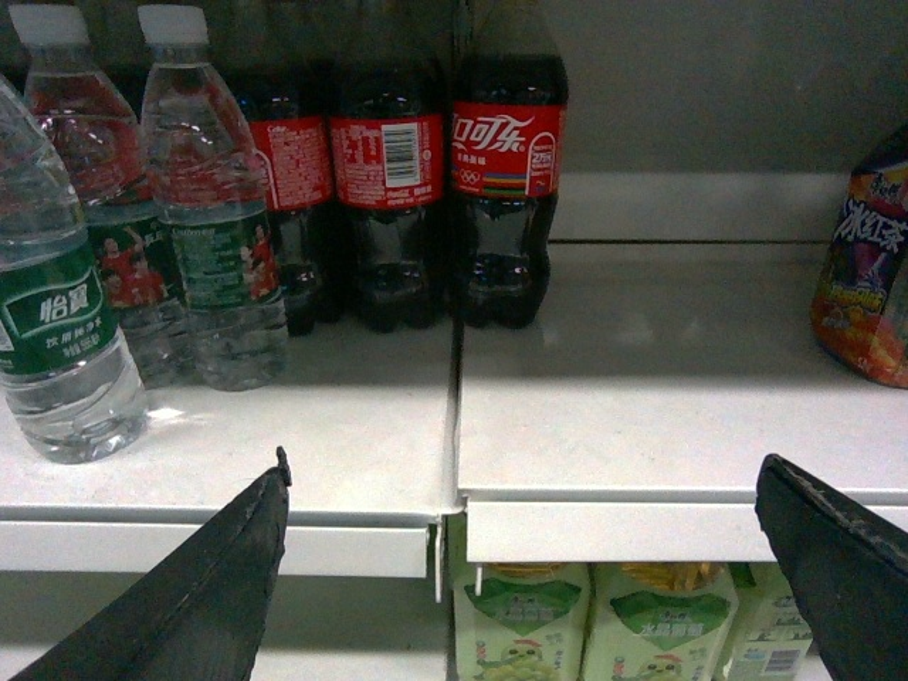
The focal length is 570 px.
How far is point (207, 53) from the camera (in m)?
0.30
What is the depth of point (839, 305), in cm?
38.1
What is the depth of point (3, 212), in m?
0.25
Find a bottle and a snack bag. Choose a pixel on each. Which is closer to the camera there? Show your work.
Bottle: at (206, 173), depth ≈ 31.1 cm
Snack bag: at (663, 616), depth ≈ 37.6 cm
Compare the depths: 31.1 < 37.6
Closer to the camera: bottle
